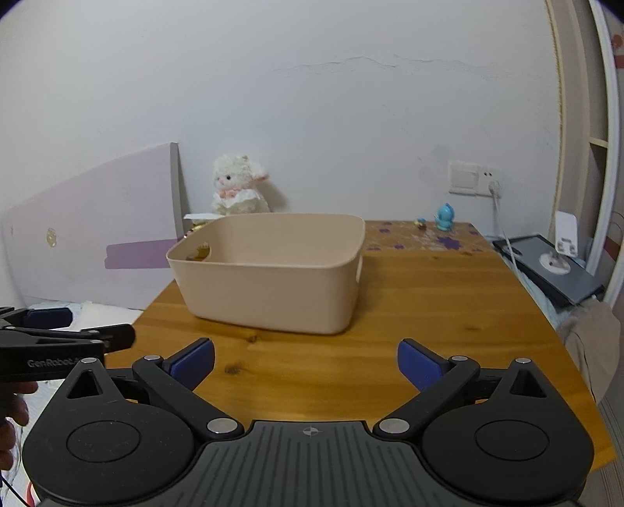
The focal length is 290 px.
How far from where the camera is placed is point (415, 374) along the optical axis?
11.2 centimetres

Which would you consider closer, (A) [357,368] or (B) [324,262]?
(A) [357,368]

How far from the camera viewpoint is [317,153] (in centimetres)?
74.9

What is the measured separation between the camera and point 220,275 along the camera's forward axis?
38.5 centimetres

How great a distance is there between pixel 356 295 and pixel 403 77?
590mm

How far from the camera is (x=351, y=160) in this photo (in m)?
0.745

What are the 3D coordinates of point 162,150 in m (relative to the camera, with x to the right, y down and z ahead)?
(-0.456, -0.378, 0.748)

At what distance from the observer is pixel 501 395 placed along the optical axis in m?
0.062

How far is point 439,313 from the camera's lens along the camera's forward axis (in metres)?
0.434

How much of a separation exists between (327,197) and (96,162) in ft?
2.927

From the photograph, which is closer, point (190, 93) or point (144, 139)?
point (190, 93)

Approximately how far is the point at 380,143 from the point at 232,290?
0.570m

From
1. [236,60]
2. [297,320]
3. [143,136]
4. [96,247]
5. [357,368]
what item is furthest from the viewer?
[96,247]

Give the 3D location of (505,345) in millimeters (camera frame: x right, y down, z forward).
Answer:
(280, 104, 347)

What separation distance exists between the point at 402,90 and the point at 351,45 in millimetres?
183

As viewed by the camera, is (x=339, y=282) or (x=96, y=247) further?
(x=96, y=247)

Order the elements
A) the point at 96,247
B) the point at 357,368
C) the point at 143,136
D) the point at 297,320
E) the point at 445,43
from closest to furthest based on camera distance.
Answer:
1. the point at 357,368
2. the point at 297,320
3. the point at 445,43
4. the point at 143,136
5. the point at 96,247

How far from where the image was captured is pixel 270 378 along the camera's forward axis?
0.353 meters

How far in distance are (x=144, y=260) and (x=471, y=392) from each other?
39.79 inches

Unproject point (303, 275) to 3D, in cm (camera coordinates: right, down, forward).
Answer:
(-1.0, 0.1, 35.2)

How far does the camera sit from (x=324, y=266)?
0.343 metres

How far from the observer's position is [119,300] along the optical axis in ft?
3.174

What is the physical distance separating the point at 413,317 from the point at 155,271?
32.32 inches
